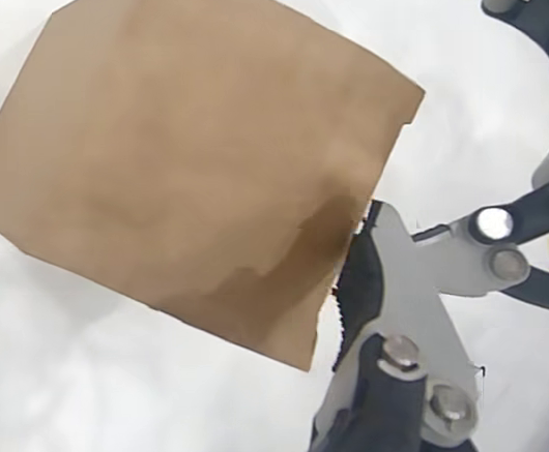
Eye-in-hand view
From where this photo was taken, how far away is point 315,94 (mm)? 124mm
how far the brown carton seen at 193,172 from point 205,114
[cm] 1.4cm
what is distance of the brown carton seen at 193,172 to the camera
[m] 0.112m
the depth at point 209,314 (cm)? 11.8cm
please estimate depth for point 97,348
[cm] 20.3cm
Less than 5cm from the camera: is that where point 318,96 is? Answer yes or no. no
